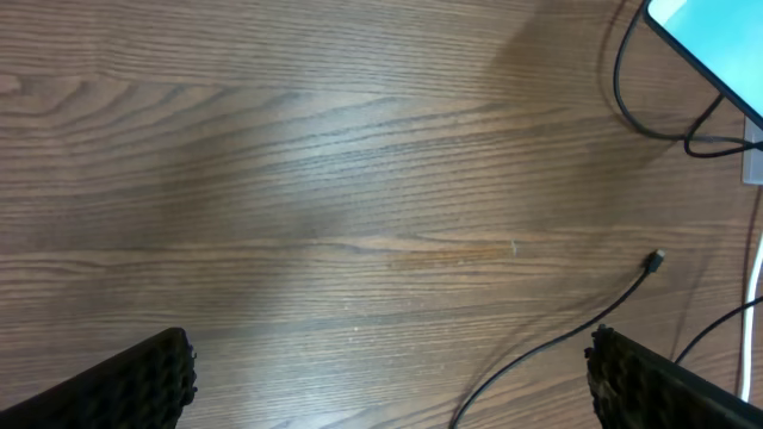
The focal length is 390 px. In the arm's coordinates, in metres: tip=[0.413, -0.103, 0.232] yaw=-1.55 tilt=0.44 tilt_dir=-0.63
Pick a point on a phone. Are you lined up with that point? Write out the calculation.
Phone: at (711, 29)
Where the gripper would land: (302, 224)
Error right in the picture ≈ 0.203 m
Error up in the picture ≈ 0.123 m
Picture right, in the arm's axes = (cos(yaw), sin(yaw)) = (cos(-1.55), sin(-1.55)) = (0.021, -1.000)
Picture up, in the arm's axes = (-sin(yaw), cos(yaw)) = (1.000, 0.021)
Move = error right · picture right + error up · picture up = 0.203 · (0.021, -1.000) + 0.123 · (1.000, 0.021) = (0.127, -0.200) m
New position = tip + move = (0.413, -0.103) + (0.127, -0.200) = (0.540, -0.303) m
Distance to move = √(0.127² + (-0.200)²) = 0.237 m
Lined up (within 0.02 m)? 0.237 ≥ 0.02, so no
